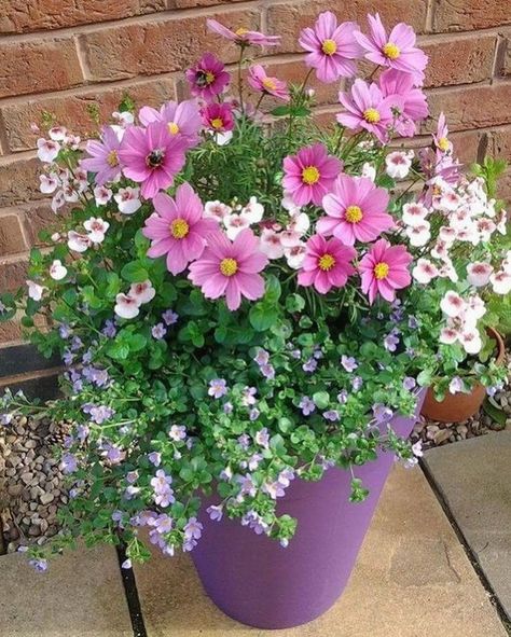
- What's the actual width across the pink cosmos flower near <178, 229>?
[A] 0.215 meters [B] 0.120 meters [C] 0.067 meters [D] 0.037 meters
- C
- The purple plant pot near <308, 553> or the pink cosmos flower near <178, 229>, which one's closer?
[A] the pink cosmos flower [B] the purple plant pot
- A
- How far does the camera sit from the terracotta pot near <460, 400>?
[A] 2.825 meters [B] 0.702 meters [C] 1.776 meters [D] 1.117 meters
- C
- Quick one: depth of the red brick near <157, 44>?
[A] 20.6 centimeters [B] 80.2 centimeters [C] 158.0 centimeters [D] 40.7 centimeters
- C
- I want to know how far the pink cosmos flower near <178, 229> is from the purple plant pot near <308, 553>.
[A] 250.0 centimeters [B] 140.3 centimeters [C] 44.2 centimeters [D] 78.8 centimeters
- C
